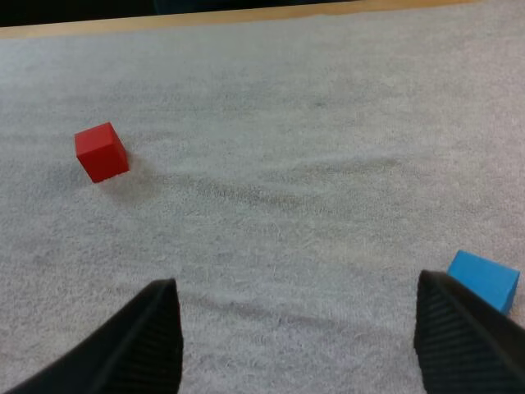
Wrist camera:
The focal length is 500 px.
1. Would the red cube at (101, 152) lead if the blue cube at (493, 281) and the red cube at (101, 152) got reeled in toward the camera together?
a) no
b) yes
a) no
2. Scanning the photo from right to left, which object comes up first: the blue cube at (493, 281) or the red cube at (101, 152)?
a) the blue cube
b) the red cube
a) the blue cube
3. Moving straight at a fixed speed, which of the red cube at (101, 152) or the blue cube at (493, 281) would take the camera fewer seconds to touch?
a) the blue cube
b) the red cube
a) the blue cube
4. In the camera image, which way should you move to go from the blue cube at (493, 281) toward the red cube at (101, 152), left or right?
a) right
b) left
b) left
